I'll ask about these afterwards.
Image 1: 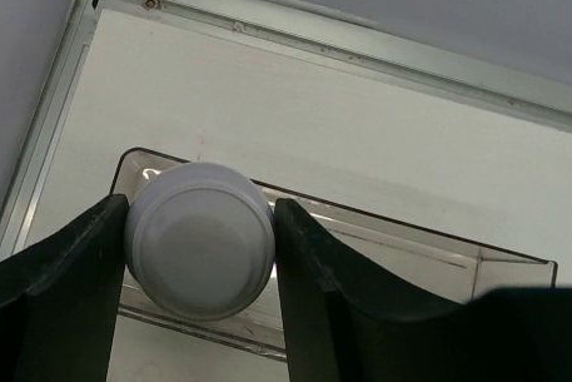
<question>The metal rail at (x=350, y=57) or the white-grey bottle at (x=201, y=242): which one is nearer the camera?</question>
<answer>The white-grey bottle</answer>
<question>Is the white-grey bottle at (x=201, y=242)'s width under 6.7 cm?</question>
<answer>Yes</answer>
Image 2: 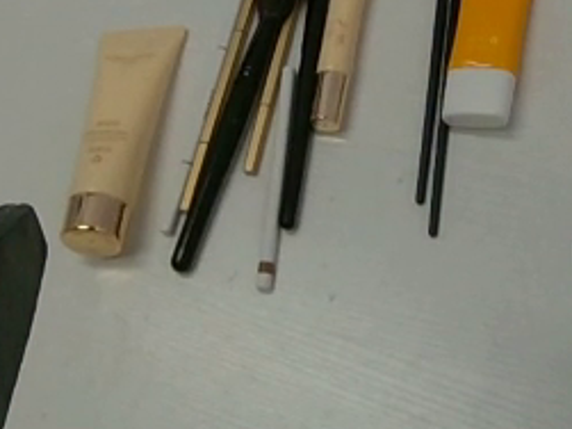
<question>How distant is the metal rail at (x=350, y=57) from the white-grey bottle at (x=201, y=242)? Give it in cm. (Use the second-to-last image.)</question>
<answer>26.4 cm</answer>
